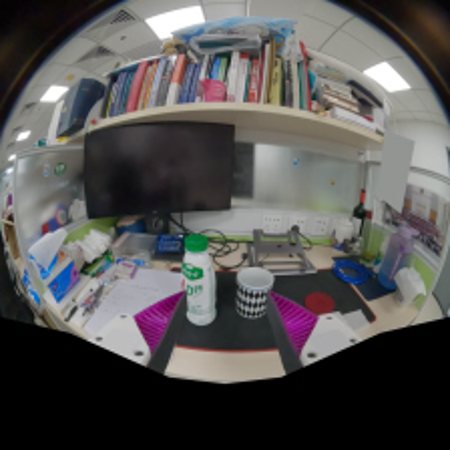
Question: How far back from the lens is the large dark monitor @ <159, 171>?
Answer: It's about 54.5 cm away.

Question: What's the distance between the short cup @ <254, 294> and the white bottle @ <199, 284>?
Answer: My estimate is 11.6 cm.

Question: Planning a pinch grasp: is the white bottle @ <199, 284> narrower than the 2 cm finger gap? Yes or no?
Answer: No

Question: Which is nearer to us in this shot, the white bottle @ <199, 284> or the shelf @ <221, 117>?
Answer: Should be the white bottle.

